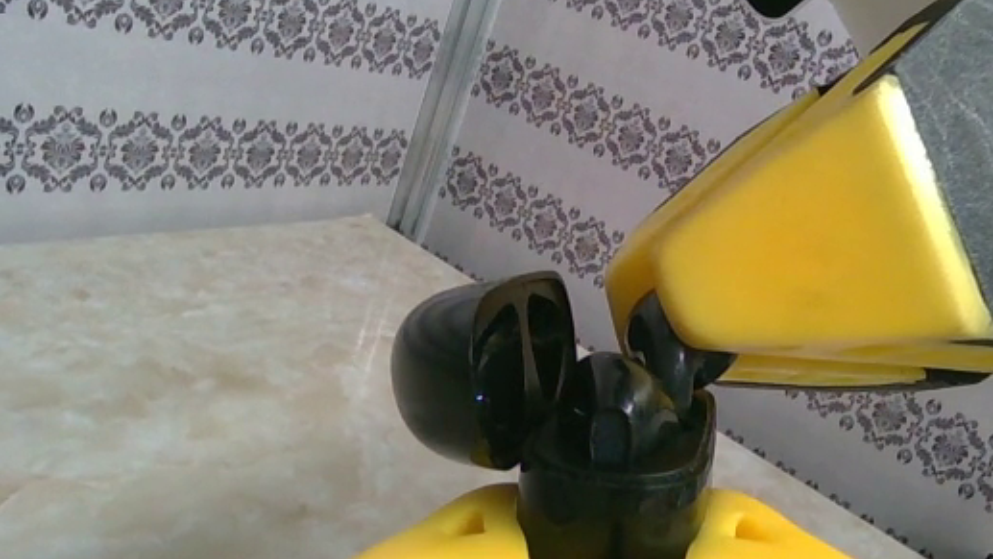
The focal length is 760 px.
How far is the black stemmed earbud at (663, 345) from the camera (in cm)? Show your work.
Physical size ≈ 1.4 cm
Endpoints: (631, 315), (706, 384)
Apparent size = √((706 − 631)² + (384 − 315)²) = 102 px
Depth = focal length × physical size / apparent size = 760 × 1.4 / 102 = 10.4 cm
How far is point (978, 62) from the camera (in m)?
0.101
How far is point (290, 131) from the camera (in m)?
0.758
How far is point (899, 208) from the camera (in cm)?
9.2
